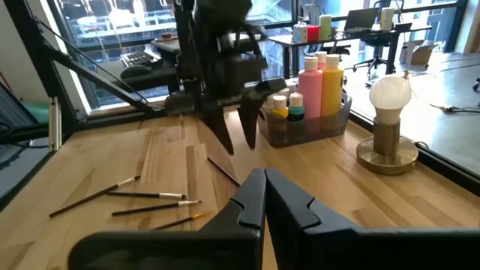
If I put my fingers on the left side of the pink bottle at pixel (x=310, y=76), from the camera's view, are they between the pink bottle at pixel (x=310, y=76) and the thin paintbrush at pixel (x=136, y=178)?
Yes.

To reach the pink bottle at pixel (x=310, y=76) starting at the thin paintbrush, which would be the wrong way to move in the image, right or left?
Left.

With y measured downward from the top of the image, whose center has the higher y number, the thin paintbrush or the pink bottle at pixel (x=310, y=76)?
The thin paintbrush.

